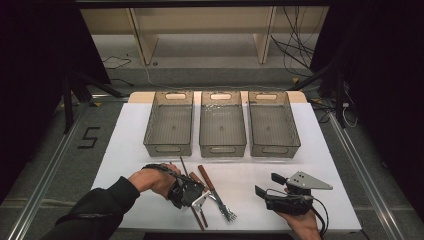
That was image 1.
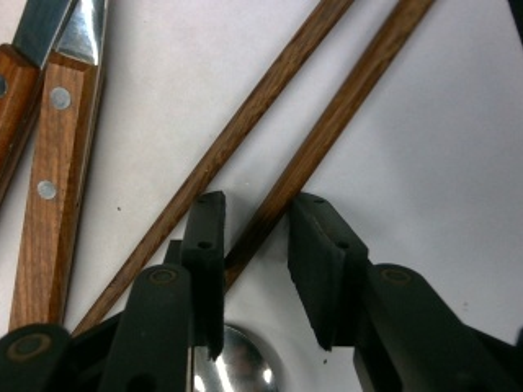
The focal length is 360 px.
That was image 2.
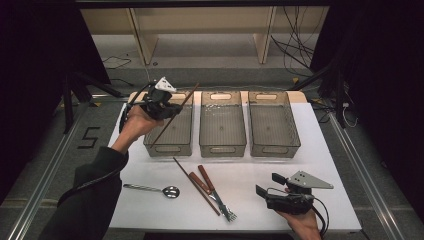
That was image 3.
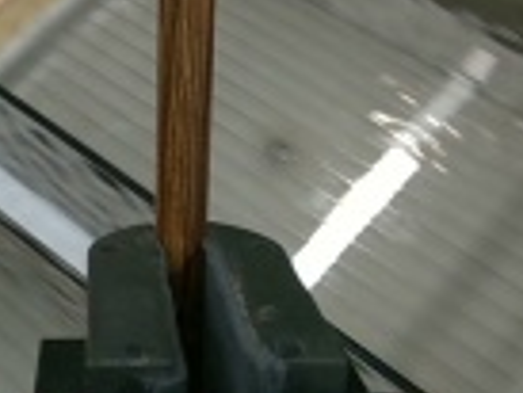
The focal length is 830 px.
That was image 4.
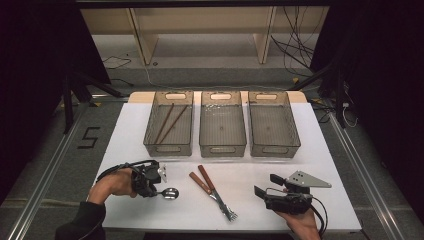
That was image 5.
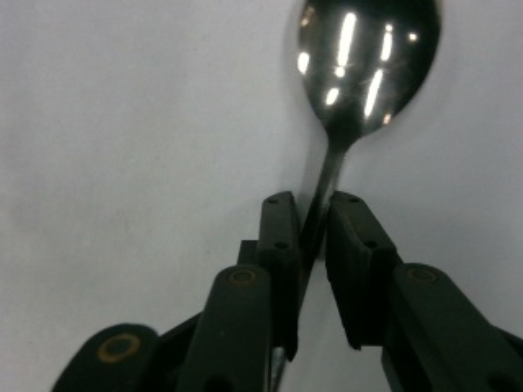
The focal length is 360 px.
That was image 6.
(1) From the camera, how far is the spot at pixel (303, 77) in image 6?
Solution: About 0.091 meters.
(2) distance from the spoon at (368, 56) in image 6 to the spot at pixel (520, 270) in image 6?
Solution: Close to 0.085 meters.
